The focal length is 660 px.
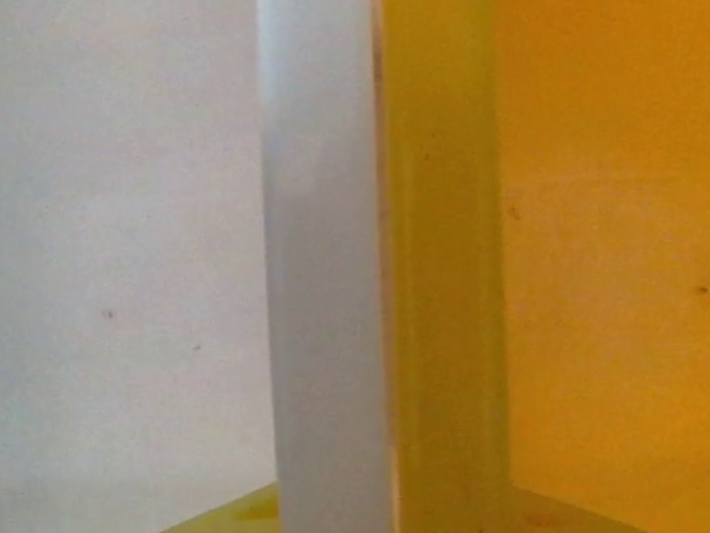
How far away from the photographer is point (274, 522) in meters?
0.07

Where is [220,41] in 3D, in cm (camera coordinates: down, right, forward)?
(-4.5, -2.7, 13.4)

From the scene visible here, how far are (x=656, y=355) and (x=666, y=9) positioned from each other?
0.06m

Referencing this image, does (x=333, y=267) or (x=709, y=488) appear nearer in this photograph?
(x=333, y=267)

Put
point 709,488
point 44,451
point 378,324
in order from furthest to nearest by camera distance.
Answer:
point 44,451 → point 709,488 → point 378,324

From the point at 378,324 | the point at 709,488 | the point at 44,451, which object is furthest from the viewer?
the point at 44,451

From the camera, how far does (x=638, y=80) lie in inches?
4.70

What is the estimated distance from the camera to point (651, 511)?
0.396 feet

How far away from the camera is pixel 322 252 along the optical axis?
5.7 centimetres

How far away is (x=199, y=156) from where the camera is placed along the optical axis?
134mm

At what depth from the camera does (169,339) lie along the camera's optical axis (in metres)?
0.14

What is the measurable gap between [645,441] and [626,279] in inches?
1.22

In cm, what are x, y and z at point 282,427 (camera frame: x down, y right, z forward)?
(1.4, -0.6, 5.9)

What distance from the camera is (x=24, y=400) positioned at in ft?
0.46

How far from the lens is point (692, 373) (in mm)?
120

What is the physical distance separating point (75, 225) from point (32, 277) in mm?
14

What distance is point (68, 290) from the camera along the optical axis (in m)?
0.14

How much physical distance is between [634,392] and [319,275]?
0.09 metres

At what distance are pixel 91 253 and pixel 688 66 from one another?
0.12 metres

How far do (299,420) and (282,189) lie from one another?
2.0cm

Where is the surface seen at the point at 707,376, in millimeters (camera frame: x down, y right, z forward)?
(21, 66, 119)

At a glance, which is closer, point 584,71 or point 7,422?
point 584,71

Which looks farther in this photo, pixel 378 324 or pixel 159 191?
pixel 159 191
